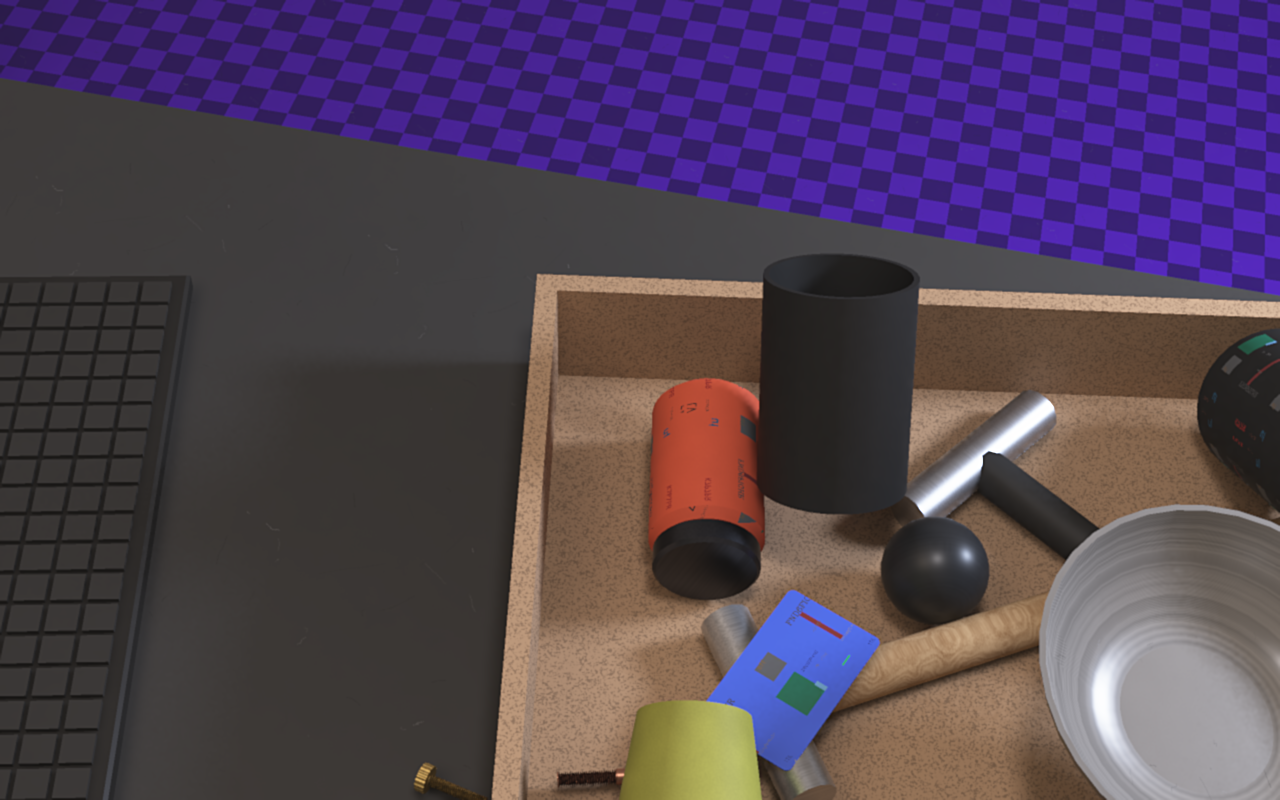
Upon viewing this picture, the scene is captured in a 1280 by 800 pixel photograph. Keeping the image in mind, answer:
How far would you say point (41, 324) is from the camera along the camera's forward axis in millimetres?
1110

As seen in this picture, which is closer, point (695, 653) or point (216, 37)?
point (695, 653)

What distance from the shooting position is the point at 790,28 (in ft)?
7.674

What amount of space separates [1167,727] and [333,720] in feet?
1.339

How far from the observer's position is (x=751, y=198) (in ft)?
7.044

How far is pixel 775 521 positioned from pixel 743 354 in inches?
4.09

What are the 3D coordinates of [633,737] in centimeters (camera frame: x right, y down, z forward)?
(-0.3, 15.6, 89.0)

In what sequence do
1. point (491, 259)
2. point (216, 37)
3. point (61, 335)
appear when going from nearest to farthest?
point (61, 335) → point (491, 259) → point (216, 37)

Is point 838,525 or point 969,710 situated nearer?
point 969,710

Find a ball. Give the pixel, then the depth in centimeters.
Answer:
(935,570), 96.7 centimeters

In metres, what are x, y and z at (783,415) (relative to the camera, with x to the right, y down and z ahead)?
(0.072, 0.008, 0.960)

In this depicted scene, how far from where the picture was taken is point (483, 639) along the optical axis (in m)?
1.000

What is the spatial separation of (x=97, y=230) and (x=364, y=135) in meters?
1.033

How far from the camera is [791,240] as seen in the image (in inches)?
46.97

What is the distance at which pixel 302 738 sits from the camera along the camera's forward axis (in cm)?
96.0

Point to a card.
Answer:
(795,675)

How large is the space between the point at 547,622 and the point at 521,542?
73 millimetres

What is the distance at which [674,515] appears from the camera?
985 mm

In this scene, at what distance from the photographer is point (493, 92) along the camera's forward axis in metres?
2.250
